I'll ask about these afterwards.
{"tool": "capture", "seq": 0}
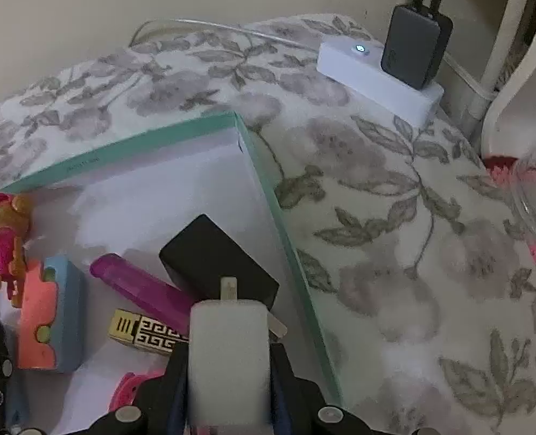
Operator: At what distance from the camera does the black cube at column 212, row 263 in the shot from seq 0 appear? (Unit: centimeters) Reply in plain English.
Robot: From where the picture was taken, the black cube at column 212, row 263 in the shot from seq 0 is about 14.6 cm away.
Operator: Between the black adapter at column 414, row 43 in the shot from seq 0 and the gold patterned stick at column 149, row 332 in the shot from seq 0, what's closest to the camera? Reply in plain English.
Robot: Looking at the black adapter at column 414, row 43 in the shot from seq 0 and the gold patterned stick at column 149, row 332 in the shot from seq 0, what sits nearer the lens is the gold patterned stick.
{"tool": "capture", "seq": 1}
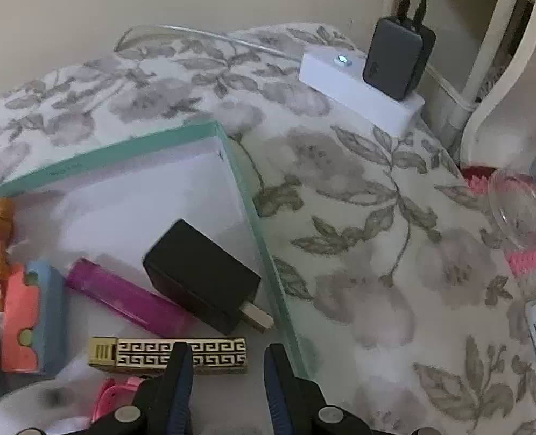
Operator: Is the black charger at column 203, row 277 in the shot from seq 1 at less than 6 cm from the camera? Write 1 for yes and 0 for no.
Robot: 0
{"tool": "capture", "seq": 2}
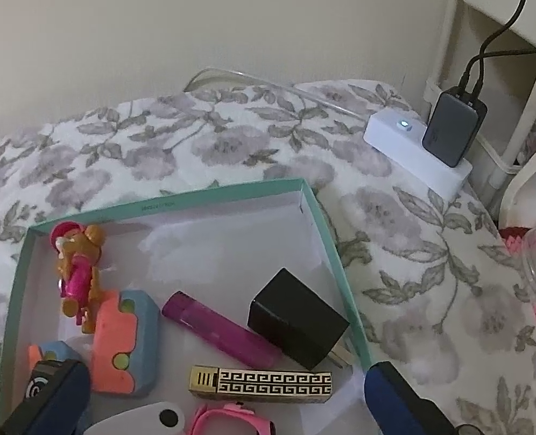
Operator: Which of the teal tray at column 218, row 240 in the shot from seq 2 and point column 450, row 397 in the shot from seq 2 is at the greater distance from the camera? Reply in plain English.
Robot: Of the teal tray at column 218, row 240 in the shot from seq 2 and point column 450, row 397 in the shot from seq 2, the one farther from the camera is the teal tray at column 218, row 240 in the shot from seq 2.
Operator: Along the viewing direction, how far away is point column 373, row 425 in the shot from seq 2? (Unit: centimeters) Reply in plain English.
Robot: The picture puts point column 373, row 425 in the shot from seq 2 at a depth of 16.7 cm.
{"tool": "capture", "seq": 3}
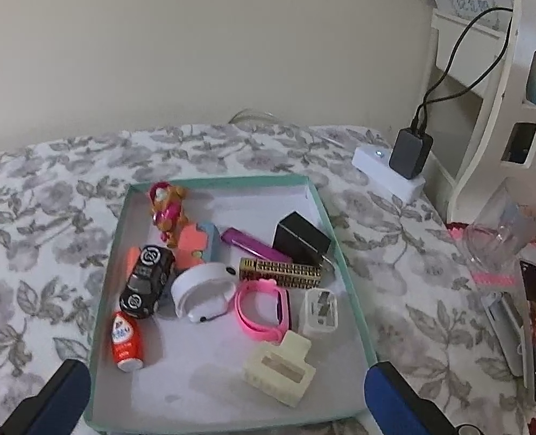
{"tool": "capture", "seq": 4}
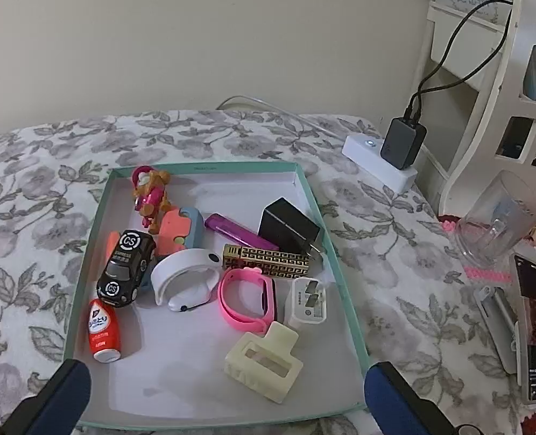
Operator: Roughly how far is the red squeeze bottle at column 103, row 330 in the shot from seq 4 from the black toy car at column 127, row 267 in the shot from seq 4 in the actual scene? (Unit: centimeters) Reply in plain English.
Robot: Between the red squeeze bottle at column 103, row 330 in the shot from seq 4 and the black toy car at column 127, row 267 in the shot from seq 4, the distance is 5.6 cm.
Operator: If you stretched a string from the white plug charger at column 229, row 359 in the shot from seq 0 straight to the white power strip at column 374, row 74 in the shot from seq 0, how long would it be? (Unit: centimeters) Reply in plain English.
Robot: From the white plug charger at column 229, row 359 in the shot from seq 0 to the white power strip at column 374, row 74 in the shot from seq 0 it is 26.2 cm.
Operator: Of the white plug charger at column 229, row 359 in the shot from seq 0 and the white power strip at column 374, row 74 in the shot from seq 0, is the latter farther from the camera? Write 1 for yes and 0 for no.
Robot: 1
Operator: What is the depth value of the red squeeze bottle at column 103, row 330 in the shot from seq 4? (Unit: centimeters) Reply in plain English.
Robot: The z-distance from the camera to the red squeeze bottle at column 103, row 330 in the shot from seq 4 is 22.6 cm.
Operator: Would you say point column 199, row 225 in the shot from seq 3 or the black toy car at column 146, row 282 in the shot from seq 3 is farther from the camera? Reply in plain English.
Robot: Of point column 199, row 225 in the shot from seq 3 and the black toy car at column 146, row 282 in the shot from seq 3, the one farther from the camera is point column 199, row 225 in the shot from seq 3.
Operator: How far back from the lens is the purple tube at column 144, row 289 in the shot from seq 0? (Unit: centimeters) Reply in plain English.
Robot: The estimated depth of the purple tube at column 144, row 289 in the shot from seq 0 from the camera is 16.7 cm.
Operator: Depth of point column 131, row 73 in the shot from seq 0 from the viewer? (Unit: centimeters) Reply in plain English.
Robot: The camera sees point column 131, row 73 in the shot from seq 0 at a depth of 31.0 cm.
